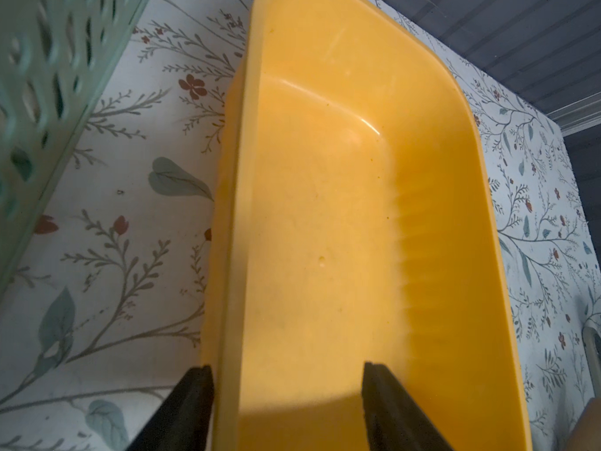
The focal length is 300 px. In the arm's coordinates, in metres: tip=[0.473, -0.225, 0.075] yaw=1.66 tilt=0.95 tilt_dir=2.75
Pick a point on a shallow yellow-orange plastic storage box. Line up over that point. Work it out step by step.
Shallow yellow-orange plastic storage box: pixel (356, 262)
Spot straight below the gripper: (219, 361)
Gap right in the picture ≈ 0.089 m
Gap up in the picture ≈ 0.050 m
Picture right, in the arm's axes = (cos(yaw), sin(yaw)) = (cos(1.66), sin(1.66)) = (-0.089, 0.996)
Picture up, in the arm's axes = (-sin(yaw), cos(yaw)) = (-0.996, -0.089)
Move = gap right × picture right + gap up × picture up = 0.089 × (-0.089, 0.996) + 0.050 × (-0.996, -0.089) = (-0.058, 0.084) m
New position = tip + move = (0.473, -0.225) + (-0.058, 0.084) = (0.415, -0.141) m
Length of the move = √((-0.058)² + 0.084²) = 0.102 m
Lined up to begin with (within 0.02 m)? 0.102 ≥ 0.02, so no
